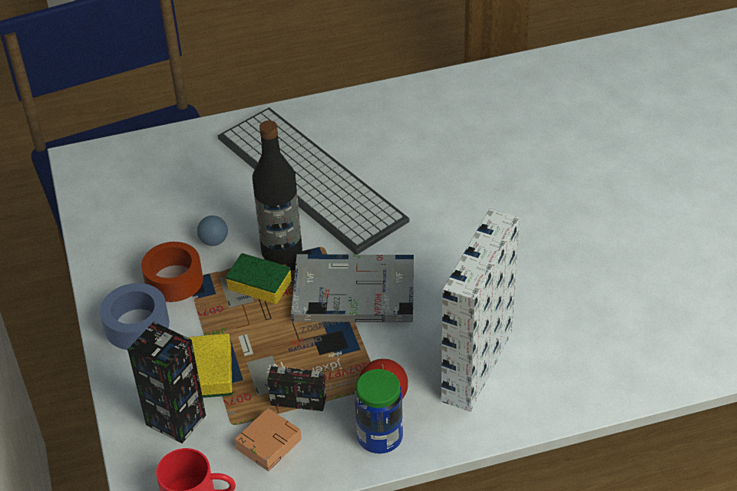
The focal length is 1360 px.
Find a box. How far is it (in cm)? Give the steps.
Pixel: (296, 388)
Edge pixels: (268, 385), (324, 391)
Size in the image = sqrt((324 - 268)^2 + (391 - 385)^2) = 56 px
True size ≈ 9.4 cm
Distance = focal length * true size / size in the image = 1360 * 9.4 / 56 = 228.3 cm
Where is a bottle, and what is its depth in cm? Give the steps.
Pixel: (276, 200)
Edge pixels: (254, 194), (296, 190)
Size in the image = sqrt((296 - 254)^2 + (194 - 190)^2) = 42 px
True size ≈ 7.4 cm
Distance = focal length * true size / size in the image = 1360 * 7.4 / 42 = 239.6 cm
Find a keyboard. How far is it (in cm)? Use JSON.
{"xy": [322, 184], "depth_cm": 261.3}
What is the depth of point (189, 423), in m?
2.213
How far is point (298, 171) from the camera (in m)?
2.642
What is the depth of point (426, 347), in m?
2.343
